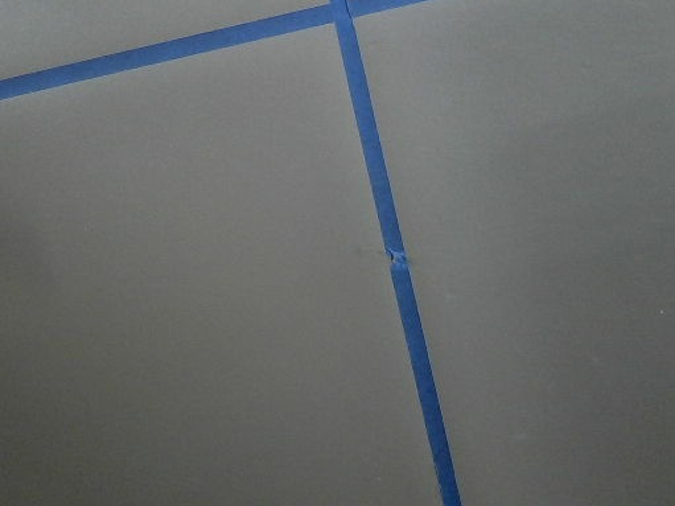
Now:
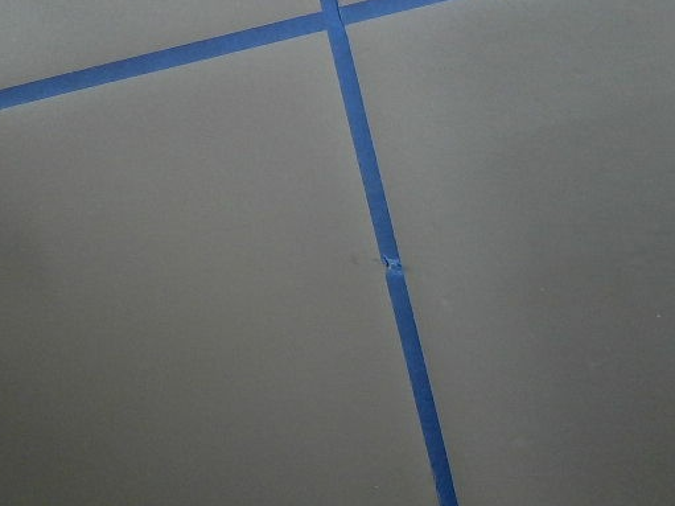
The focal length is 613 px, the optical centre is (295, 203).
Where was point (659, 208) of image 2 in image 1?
[664, 203]
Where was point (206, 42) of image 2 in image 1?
[214, 34]
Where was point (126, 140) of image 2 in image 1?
[133, 130]
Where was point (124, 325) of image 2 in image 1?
[129, 315]
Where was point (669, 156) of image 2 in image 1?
[674, 152]
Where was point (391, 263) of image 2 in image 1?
[396, 256]
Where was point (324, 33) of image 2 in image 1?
[332, 26]
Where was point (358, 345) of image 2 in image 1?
[362, 337]
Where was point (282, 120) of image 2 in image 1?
[288, 112]
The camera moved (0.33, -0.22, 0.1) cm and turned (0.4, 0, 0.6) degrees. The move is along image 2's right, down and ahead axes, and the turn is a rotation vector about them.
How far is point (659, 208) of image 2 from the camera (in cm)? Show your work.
Same point in image 1: (664, 203)
Lens distortion: small
Without the rotation = (664, 203) rotated by (-0.4, 0, -0.6) degrees = (664, 203)
Parallax in x = 664 - 659 = 5 px, too small to triangulate
Depth ≈ 33.2 cm
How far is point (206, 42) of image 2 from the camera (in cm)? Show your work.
Same point in image 1: (214, 34)
Lens distortion: small
Without the rotation = (214, 34) rotated by (-0.4, 0, -0.6) degrees = (212, 39)
Parallax in x = 212 - 206 = 6 px, too small to triangulate
Depth ≈ 32.7 cm
